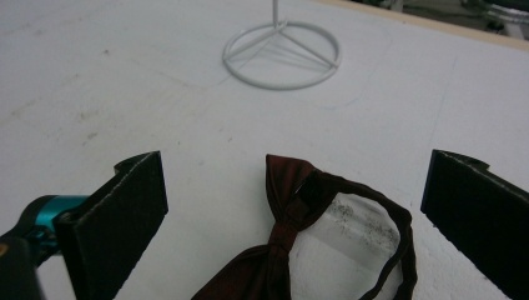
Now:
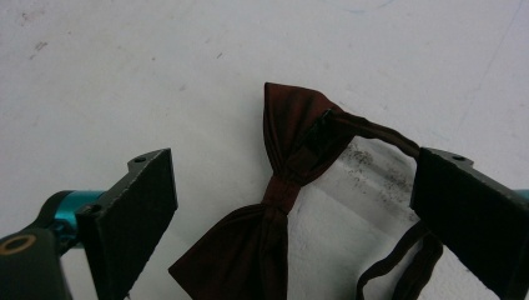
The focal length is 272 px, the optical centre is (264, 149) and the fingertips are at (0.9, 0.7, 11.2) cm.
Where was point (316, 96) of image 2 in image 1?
[305, 164]
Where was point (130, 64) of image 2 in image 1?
[160, 147]
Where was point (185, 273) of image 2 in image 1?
out of view
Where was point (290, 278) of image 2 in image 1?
out of view
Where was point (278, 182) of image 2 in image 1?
[279, 226]
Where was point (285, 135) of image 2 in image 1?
[283, 191]
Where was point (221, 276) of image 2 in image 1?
out of view
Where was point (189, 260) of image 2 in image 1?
[208, 291]
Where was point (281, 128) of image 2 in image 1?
[280, 186]
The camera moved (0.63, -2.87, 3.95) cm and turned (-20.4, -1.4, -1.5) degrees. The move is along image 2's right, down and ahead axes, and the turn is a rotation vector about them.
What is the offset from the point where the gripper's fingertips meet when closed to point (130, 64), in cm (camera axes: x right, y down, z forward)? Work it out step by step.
In image 1: (160, 147)
Lens distortion: small
Without the rotation = (160, 147) rotated by (20.4, 1.4, 1.5) degrees = (162, 43)
Shift in x = 162 - 130 = 32 px
Pixels from centre = 162 - 264 = -102 px
Depth = (focal length * move right - pixels from centre * move ahead) / shift = (272 * 0.63 - (-102) * 3.95) / 32 = (171.36 - (-402.9)) / 32 = 574.26 / 32 = 17.9 cm
Right of the camera = (x - centre x) * depth / focal length = (130 - 264) * 17.9 / 272 = -8.8 cm
Down from the camera = (y - centre y) * depth / focal length = (64 - 149) * 17.9 / 272 = -5.6 cm
Offset = (right, down, depth) - fingertips = (-8.8, -5.6, 17.9) - (0.9, 0.7, 11.2) = (-9.7, -6.3, 6.7) cm
Between the fingers? no
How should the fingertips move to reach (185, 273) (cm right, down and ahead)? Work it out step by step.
In image 1: out of view, so can't triangulate
Estimated depth ~ 11.4 cm
Right of the camera = (x - centre x) * depth / focal length = (185 - 264) * 11.4 / 272 = -3.3 cm
Down from the camera = (y - centre y) * depth / focal length = (273 - 149) * 11.4 / 272 = 5.2 cm
Offset = (right, down, depth) - fingertips = (-3.3, 5.2, 11.4) - (0.9, 0.7, 11.2) = (-4.2, 4.5, 0.2) cm
Between the fingers? no
